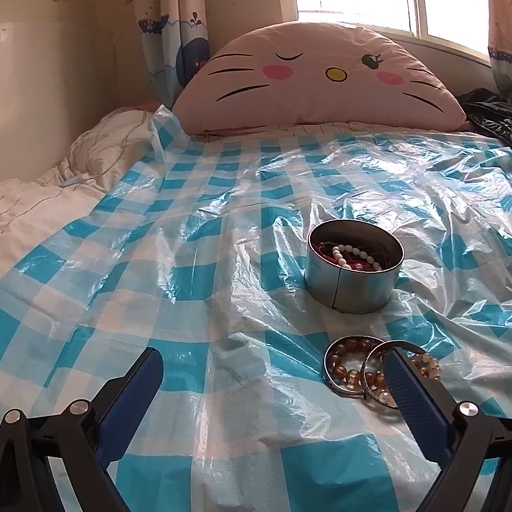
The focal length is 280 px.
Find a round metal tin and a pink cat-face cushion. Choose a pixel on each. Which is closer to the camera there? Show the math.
Round metal tin: pixel (349, 291), depth ≈ 24.0 cm
Pink cat-face cushion: pixel (318, 78), depth ≈ 73.6 cm
Depths: 24.0 < 73.6
Answer: round metal tin
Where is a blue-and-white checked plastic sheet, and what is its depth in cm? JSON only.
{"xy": [207, 260], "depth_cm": 32.3}
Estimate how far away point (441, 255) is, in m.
0.292
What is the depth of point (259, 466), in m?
0.129
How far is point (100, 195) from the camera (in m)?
0.457
